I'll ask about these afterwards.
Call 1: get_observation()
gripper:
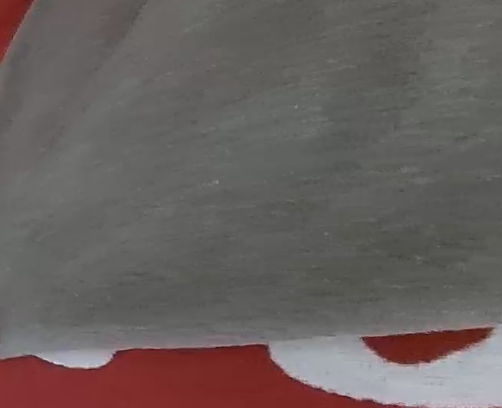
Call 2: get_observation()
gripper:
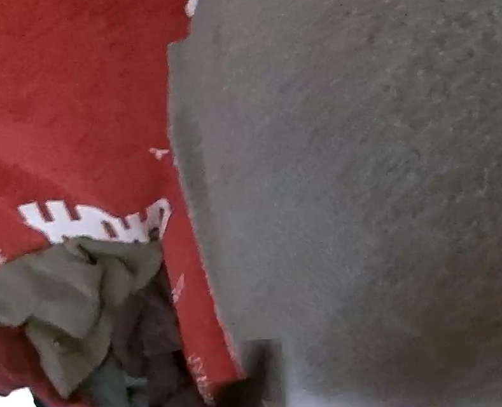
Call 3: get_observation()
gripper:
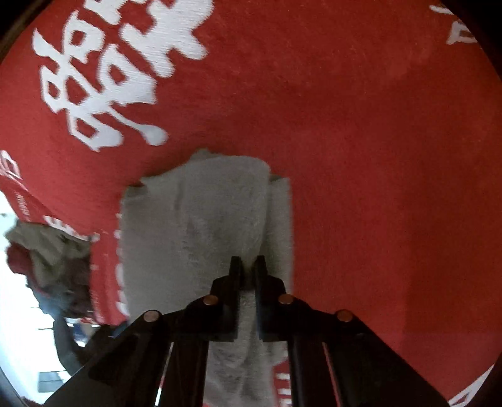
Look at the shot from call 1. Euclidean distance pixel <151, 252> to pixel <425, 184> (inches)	4.5
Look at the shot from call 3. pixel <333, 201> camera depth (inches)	5.7
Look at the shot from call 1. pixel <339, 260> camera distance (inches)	6.1
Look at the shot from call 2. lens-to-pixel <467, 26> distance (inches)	2.3
